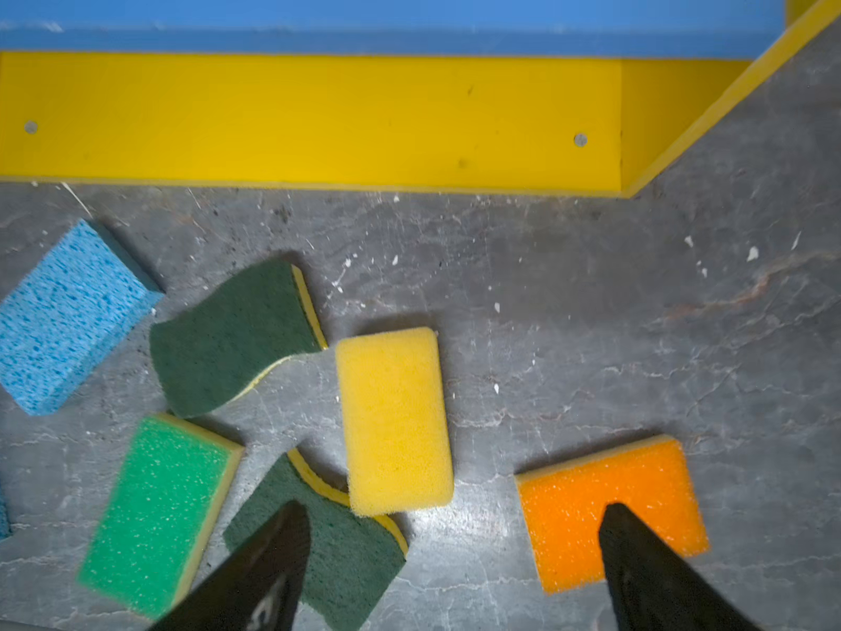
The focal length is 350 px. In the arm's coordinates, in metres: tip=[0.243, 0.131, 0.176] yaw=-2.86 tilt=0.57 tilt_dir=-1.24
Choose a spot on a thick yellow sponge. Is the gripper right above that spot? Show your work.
Thick yellow sponge: at (389, 364)
Where the gripper would land: (468, 413)
Gap right in the picture ≈ -0.055 m
Gap up in the picture ≈ 0.035 m
Picture right, in the arm's axes = (cos(yaw), sin(yaw)) = (cos(-2.86), sin(-2.86)) = (-0.961, -0.278)
Picture up, in the arm's axes = (-sin(yaw), cos(yaw)) = (0.278, -0.961)
Move = gap right × picture right + gap up × picture up = -0.055 × (-0.961, -0.278) + 0.035 × (0.278, -0.961) = (0.063, -0.018) m
Goal = tip + move = (0.243, 0.131) + (0.063, -0.018) = (0.306, 0.113) m
Length of the move = √(0.063² + (-0.018)²) = 0.066 m
Lined up (within 0.02 m)? 0.066 ≥ 0.02, so no
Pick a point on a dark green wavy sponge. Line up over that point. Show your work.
Dark green wavy sponge: at (357, 546)
Where the gripper would land: (468, 413)
Gap right in the picture ≈ -0.076 m
Gap up in the picture ≈ -0.081 m
Picture right, in the arm's axes = (cos(yaw), sin(yaw)) = (cos(-2.86), sin(-2.86)) = (-0.961, -0.278)
Picture up, in the arm's axes = (-sin(yaw), cos(yaw)) = (0.278, -0.961)
Move = gap right × picture right + gap up × picture up = -0.076 × (-0.961, -0.278) + (-0.081) × (0.278, -0.961) = (0.051, 0.099) m
Goal = tip + move = (0.243, 0.131) + (0.051, 0.099) = (0.294, 0.230) m
Length of the move = √(0.051² + 0.099²) = 0.111 m
Lined up before moving (within 0.02 m)? 0.111 ≥ 0.02, so no
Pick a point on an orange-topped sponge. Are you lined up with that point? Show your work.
Orange-topped sponge: at (637, 474)
Where the gripper would land: (468, 413)
Gap right in the picture ≈ 0.115 m
Gap up in the picture ≈ -0.033 m
Picture right, in the arm's axes = (cos(yaw), sin(yaw)) = (cos(-2.86), sin(-2.86)) = (-0.961, -0.278)
Picture up, in the arm's axes = (-sin(yaw), cos(yaw)) = (0.278, -0.961)
Move = gap right × picture right + gap up × picture up = 0.115 × (-0.961, -0.278) + (-0.033) × (0.278, -0.961) = (-0.120, 0.000) m
Goal = tip + move = (0.243, 0.131) + (-0.120, 0.000) = (0.123, 0.131) m
Length of the move = √((-0.120)² + 0.000²) = 0.120 m
Lined up (within 0.02 m)? 0.120 ≥ 0.02, so no
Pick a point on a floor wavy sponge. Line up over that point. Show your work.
Floor wavy sponge: at (252, 325)
Where the gripper would land: (468, 413)
Gap right in the picture ≈ -0.152 m
Gap up in the picture ≈ 0.060 m
Picture right, in the arm's axes = (cos(yaw), sin(yaw)) = (cos(-2.86), sin(-2.86)) = (-0.961, -0.278)
Picture up, in the arm's axes = (-sin(yaw), cos(yaw)) = (0.278, -0.961)
Move = gap right × picture right + gap up × picture up = -0.152 × (-0.961, -0.278) + 0.060 × (0.278, -0.961) = (0.163, -0.015) m
Goal = tip + move = (0.243, 0.131) + (0.163, -0.015) = (0.406, 0.116) m
Length of the move = √(0.163² + (-0.015)²) = 0.164 m
Lined up before moving (within 0.02 m)? 0.164 ≥ 0.02, so no
